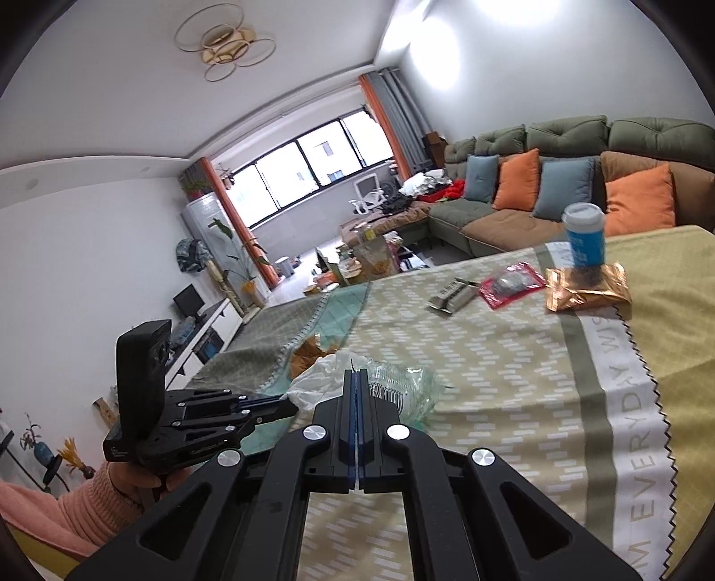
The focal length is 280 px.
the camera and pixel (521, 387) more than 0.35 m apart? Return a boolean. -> false
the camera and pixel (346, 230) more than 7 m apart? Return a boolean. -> false
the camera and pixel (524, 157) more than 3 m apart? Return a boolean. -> false
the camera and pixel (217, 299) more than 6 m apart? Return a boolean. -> false
